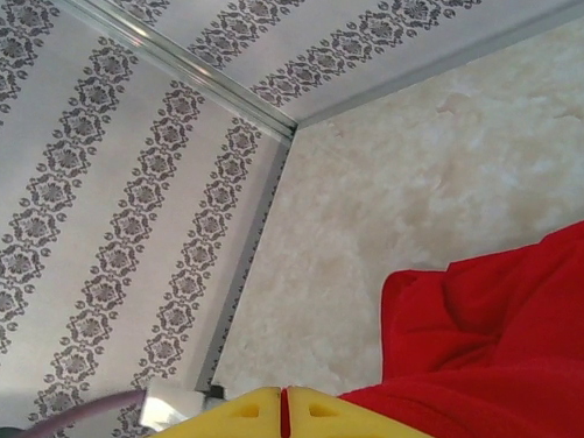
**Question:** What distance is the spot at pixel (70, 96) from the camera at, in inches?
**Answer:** 28.6

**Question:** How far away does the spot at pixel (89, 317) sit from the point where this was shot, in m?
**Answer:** 0.719

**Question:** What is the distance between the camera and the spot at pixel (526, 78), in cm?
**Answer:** 48.9

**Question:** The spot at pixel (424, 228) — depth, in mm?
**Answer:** 514

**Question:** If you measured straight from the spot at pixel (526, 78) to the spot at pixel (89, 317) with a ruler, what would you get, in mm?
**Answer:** 686

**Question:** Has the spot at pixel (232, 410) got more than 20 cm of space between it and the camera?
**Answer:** no

